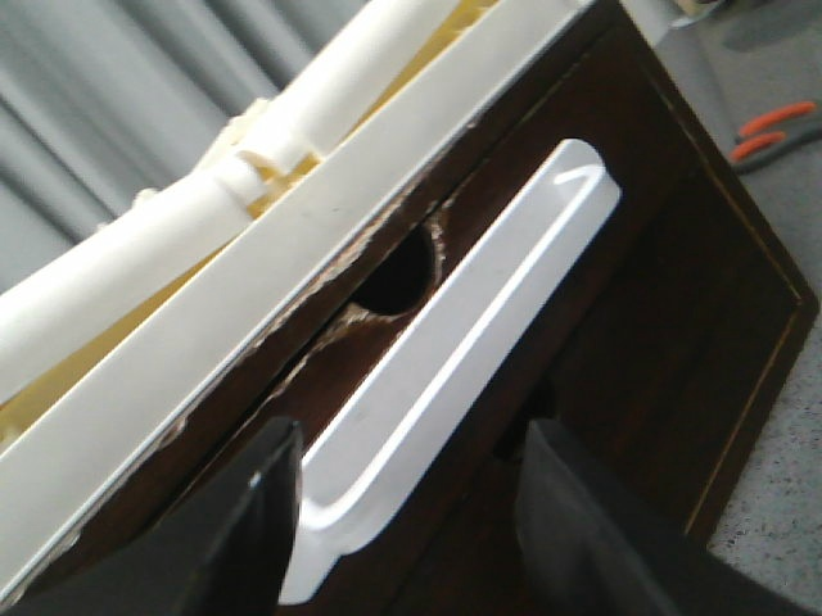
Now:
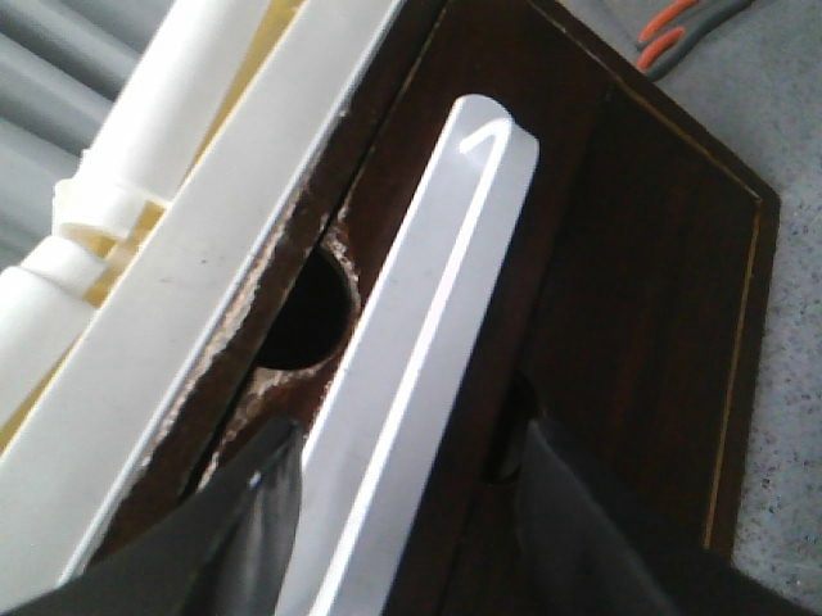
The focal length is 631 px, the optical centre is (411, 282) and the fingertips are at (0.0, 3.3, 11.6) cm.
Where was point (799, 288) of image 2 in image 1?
[811, 387]
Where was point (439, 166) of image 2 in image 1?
[533, 189]
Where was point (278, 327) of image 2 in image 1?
[374, 277]
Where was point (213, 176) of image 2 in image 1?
[361, 146]
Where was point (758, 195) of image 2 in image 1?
[800, 298]
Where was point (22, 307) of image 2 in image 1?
[205, 200]
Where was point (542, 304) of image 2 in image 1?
[582, 329]
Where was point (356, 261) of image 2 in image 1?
[447, 244]
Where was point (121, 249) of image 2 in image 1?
[276, 183]
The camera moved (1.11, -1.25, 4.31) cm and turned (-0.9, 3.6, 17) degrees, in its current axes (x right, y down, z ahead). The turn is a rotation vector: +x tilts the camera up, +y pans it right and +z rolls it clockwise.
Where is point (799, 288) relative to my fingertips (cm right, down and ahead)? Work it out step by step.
Same point in image 1: (811, 387)
Lens distortion: small
Corrected for the turn = (811, 387) rotated by (0.9, -3.6, -17) degrees = (769, 262)
Shift in x = 769 - 799 = -30 px
Pixels from centre = 769 - 411 = 358 px
Depth = (focal length · move right - pixels from centre · move ahead) / shift = (631 · 1.11 - 358 · 4.31) / (-30) = (700.41 - 1542.98) / (-30) = -842.57 / (-30) = 28.1 cm
Right of the camera ≈ 17.1 cm
Down from the camera ≈ 0.3 cm
Offset = (right, down, depth) - fingertips = (17.1, 0.3, 28.1) - (0.0, 3.3, 11.6) = (17.1, -3.0, 16.5) cm
Is that point where the fingertips would close? no
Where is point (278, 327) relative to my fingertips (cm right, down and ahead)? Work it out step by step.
Same point in image 1: (374, 277)
Lens distortion: small
Corrected for the turn = (374, 277) rotated by (0.9, -3.6, -17) degrees = (333, 284)
Shift in x = 333 - 278 = 55 px
Pixels from centre = 333 - 411 = -78 px
Depth = (focal length · move right - pixels from centre · move ahead) / shift = (631 · 1.11 - (-78) · 4.31) / 55 = (700.41 - (-336.18)) / 55 = 1036.59 / 55 = 18.8 cm
Right of the camera = (x - centre x) · depth / focal length = (278 - 411) · 18.8 / 631 = -4.0 cm
Down from the camera = (y - centre y) · depth / focal length = (327 - 282) · 18.8 / 631 = 1.3 cm
Offset = (right, down, depth) - fingertips = (-4.0, 1.3, 18.8) - (0.0, 3.3, 11.6) = (-4.0, -2.0, 7.2) cm
Is that point where the fingertips would close? no
